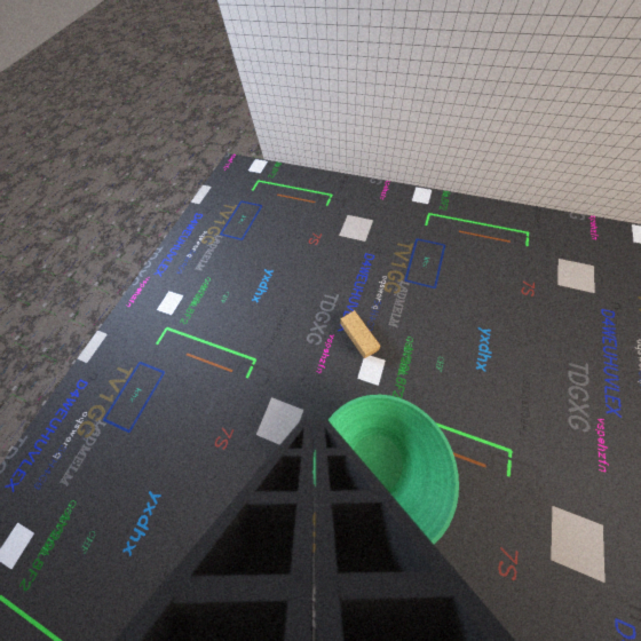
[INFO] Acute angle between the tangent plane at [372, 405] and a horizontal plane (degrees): 57
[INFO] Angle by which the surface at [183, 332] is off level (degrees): 0
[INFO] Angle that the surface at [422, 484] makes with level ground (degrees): 57
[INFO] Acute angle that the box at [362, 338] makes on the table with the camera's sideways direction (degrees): 59
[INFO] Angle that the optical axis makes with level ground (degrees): 66
